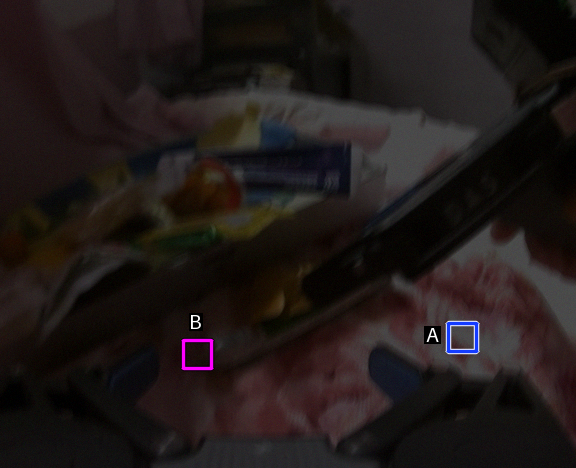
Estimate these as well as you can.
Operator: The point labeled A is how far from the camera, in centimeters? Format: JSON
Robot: {"result_cm": 19.5}
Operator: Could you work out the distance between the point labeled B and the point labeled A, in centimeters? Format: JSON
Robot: {"result_cm": 17.3}
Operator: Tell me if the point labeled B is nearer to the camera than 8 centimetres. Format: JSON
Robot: {"result": false}
